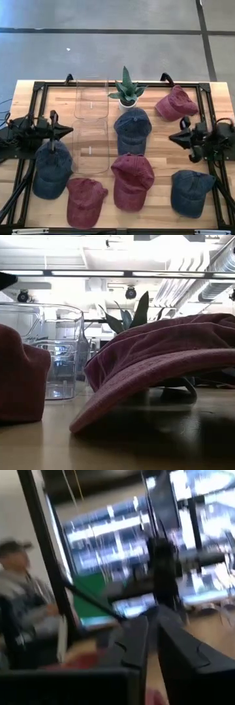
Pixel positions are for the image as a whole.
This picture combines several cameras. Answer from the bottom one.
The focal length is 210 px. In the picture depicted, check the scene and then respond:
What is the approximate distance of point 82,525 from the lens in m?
3.35

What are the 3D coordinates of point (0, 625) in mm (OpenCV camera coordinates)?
(-448, 147, 839)

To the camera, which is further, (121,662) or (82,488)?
(82,488)

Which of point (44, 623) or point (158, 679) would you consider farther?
point (44, 623)

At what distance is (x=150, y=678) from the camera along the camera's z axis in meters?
0.46

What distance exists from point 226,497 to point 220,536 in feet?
1.67

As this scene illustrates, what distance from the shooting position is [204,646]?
6.9cm

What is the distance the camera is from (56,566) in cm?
73.7

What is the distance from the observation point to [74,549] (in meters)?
3.44

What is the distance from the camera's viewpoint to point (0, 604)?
32.50 inches

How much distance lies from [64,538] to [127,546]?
3.353 ft

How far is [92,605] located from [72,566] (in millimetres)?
2819

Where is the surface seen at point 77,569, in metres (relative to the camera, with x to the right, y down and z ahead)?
(-0.646, -0.292, 3.499)

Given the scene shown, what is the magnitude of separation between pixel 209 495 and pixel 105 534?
5.202 ft

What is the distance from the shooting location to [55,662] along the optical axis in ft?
2.22

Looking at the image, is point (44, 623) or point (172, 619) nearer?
point (172, 619)

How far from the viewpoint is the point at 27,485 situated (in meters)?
0.69
